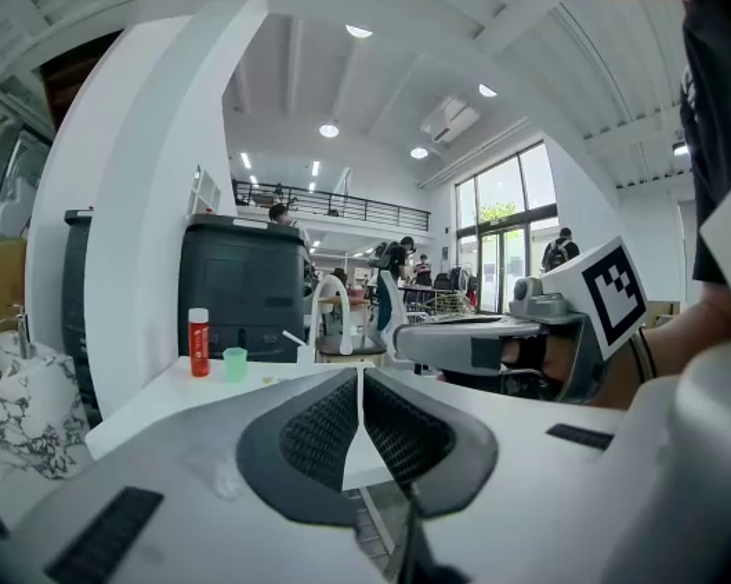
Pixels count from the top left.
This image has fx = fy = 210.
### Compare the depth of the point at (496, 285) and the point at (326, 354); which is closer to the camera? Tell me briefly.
Closer: the point at (326, 354)

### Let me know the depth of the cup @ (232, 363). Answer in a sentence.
It's roughly 1.8 ft from the lens.

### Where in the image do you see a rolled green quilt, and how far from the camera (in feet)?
There isn't a rolled green quilt in this view.

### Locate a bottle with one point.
(198, 340)

